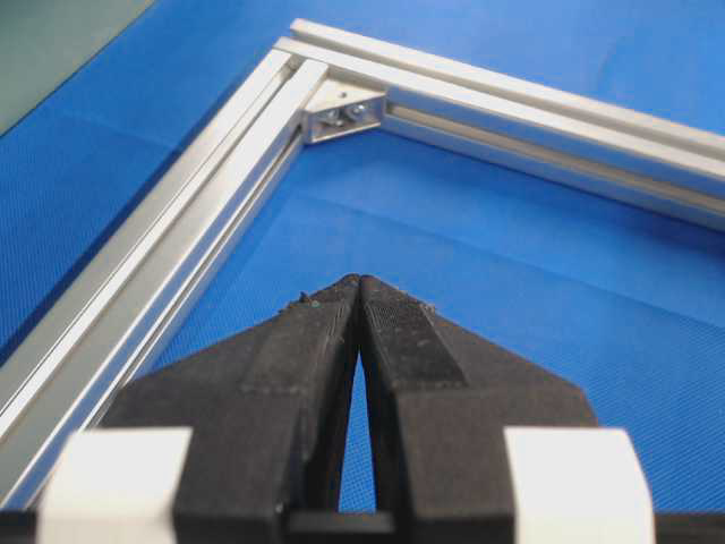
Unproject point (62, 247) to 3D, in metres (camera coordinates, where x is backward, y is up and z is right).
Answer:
(-0.292, 0.008, -0.117)

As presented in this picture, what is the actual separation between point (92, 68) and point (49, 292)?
148 mm

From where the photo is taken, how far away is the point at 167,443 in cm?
6.9

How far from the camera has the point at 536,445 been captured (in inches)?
2.67

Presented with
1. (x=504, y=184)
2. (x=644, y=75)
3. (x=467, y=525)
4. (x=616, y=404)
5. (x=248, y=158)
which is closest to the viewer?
(x=467, y=525)

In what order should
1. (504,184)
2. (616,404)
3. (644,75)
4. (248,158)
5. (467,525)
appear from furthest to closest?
(644,75) → (504,184) → (248,158) → (616,404) → (467,525)

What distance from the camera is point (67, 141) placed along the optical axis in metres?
0.334

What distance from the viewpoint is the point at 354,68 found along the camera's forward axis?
1.096ft

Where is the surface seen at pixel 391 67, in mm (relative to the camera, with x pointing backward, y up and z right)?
(-337, 94, 20)

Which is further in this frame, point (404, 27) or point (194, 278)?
point (404, 27)

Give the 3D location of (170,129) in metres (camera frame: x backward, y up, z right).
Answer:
(-0.343, 0.065, -0.085)

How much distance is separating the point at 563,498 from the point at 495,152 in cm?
28.5

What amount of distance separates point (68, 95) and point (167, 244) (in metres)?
0.140

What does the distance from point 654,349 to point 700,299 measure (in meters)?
0.038

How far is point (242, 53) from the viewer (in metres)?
0.386

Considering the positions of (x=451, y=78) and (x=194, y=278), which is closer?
(x=194, y=278)

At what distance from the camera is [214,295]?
0.917ft

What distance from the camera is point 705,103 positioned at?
38.5cm

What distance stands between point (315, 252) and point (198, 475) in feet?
0.768

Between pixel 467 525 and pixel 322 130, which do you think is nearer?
pixel 467 525

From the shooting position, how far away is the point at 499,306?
28.7 cm

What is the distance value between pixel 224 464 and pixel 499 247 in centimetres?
25.4

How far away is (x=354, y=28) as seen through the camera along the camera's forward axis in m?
0.412
